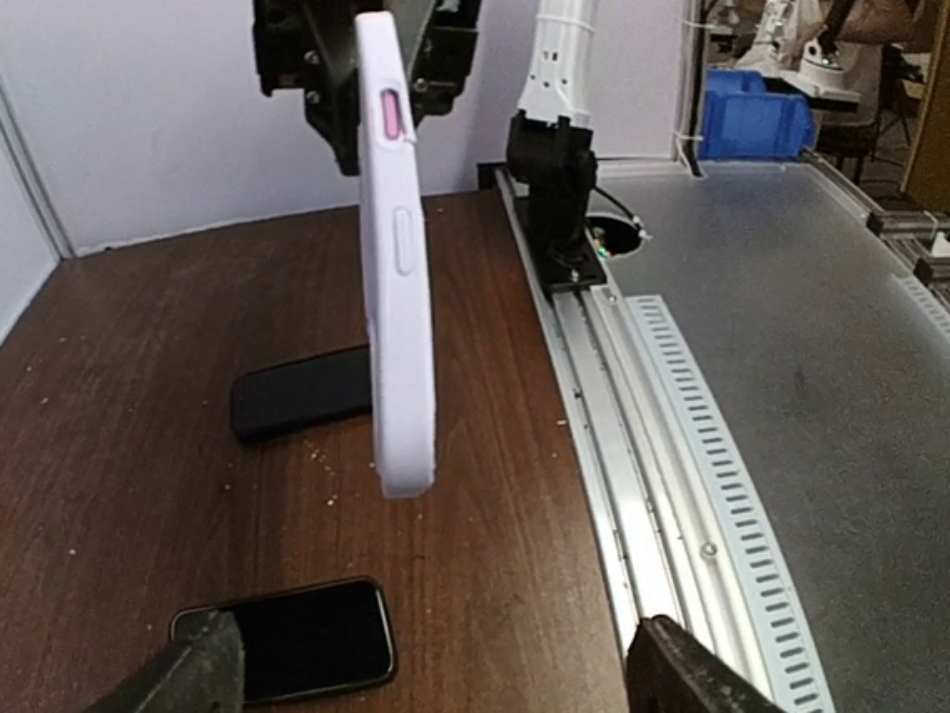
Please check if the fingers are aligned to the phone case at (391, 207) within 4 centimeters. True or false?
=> False.
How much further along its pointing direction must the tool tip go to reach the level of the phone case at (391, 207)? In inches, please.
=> Approximately 2.9 inches.
